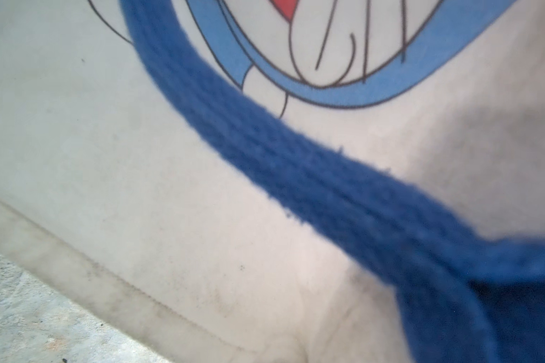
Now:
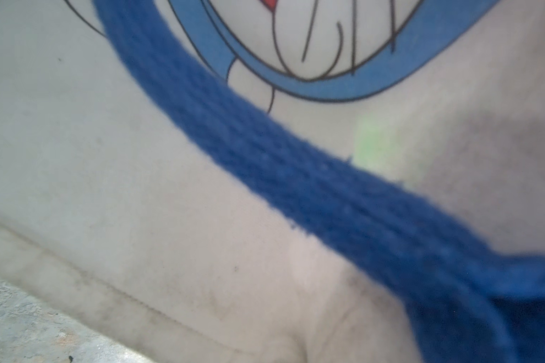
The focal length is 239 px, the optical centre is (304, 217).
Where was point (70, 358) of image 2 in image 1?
[64, 360]
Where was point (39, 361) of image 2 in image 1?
out of view
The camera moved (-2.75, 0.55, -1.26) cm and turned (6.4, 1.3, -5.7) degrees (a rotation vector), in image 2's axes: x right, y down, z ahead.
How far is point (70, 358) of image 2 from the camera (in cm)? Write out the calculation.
Match in image 1: (64, 360)
Lens distortion: small, but non-square pixels can throw off triangulation
Estimated depth ≈ 20.4 cm
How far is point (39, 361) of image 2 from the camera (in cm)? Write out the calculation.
Match in image 1: out of view, so can't triangulate
Estimated depth ≈ 19.6 cm
